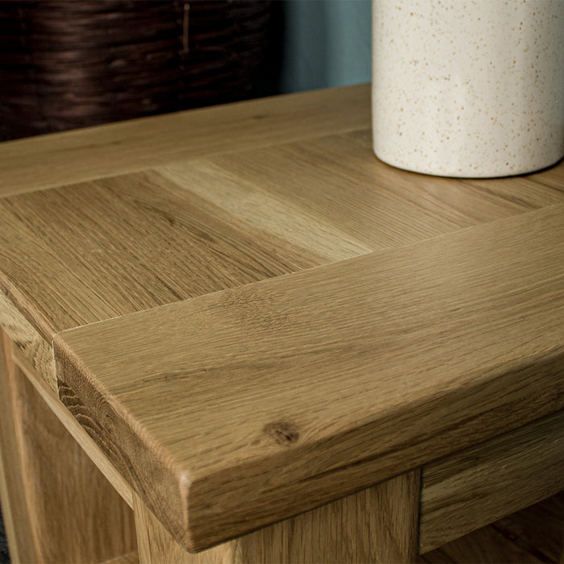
Quick one: the wooden plank at [73, 428] or the wooden table leg at [310, 531], which is farther out from the camera?
A: the wooden plank B: the wooden table leg
Answer:
A
